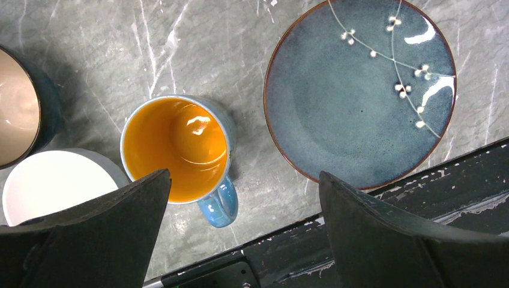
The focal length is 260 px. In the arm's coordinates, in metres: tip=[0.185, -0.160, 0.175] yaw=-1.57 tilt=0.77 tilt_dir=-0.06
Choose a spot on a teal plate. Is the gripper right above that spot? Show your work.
Teal plate: at (359, 92)
Spot straight below the gripper: (241, 143)
Gap right in the image ≈ 0.136 m
Gap up in the image ≈ 0.061 m
Image right, in the arm's axes = (cos(yaw), sin(yaw)) = (cos(-1.57), sin(-1.57)) = (0.001, -1.000)
Image up, in the arm's axes = (-sin(yaw), cos(yaw)) = (1.000, 0.001)
Move = gap right * image right + gap up * image up = 0.136 * (0.001, -1.000) + 0.061 * (1.000, 0.001) = (0.061, -0.136) m
New position = tip + move = (0.185, -0.160) + (0.061, -0.136) = (0.246, -0.296) m
Length of the move = sqrt(0.061^2 + (-0.136)^2) = 0.149 m
Lined up (within 0.02 m)? 0.149 >= 0.02, so no
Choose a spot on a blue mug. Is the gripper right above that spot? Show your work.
Blue mug: at (179, 133)
Spot straight below the gripper: (241, 143)
Gap right in the image ≈ -0.073 m
Gap up in the image ≈ 0.012 m
Image right, in the arm's axes = (cos(yaw), sin(yaw)) = (cos(-1.57), sin(-1.57)) = (0.001, -1.000)
Image up, in the arm's axes = (-sin(yaw), cos(yaw)) = (1.000, 0.001)
Move = gap right * image right + gap up * image up = -0.073 * (0.001, -1.000) + 0.012 * (1.000, 0.001) = (0.012, 0.073) m
New position = tip + move = (0.185, -0.160) + (0.012, 0.073) = (0.197, -0.087) m
Length of the move = sqrt(0.012^2 + 0.073^2) = 0.074 m
Lined up (within 0.02 m)? 0.074 >= 0.02, so no
